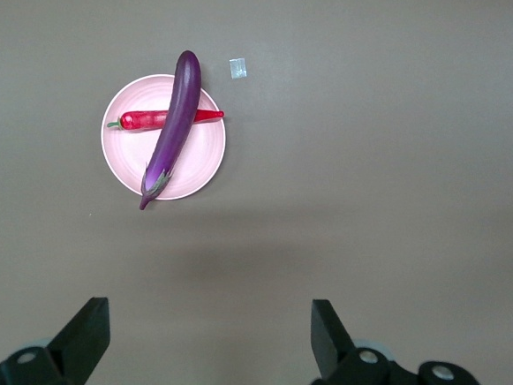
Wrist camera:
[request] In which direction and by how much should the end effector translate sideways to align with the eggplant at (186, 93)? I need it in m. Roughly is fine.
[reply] Left by 0.06m.
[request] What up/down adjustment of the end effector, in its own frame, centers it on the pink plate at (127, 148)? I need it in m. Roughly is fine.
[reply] Up by 0.07m.
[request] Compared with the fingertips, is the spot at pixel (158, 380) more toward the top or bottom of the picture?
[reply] Bottom.
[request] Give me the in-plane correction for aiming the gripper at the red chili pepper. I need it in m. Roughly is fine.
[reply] Left by 0.14m, then up by 0.12m.
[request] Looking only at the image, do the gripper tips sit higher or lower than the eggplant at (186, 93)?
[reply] Lower.
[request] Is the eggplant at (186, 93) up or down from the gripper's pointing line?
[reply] Up.
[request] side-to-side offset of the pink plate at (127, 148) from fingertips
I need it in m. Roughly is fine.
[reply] Left by 0.16m.
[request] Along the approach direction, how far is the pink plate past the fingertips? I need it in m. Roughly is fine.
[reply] Approximately 0.41m.
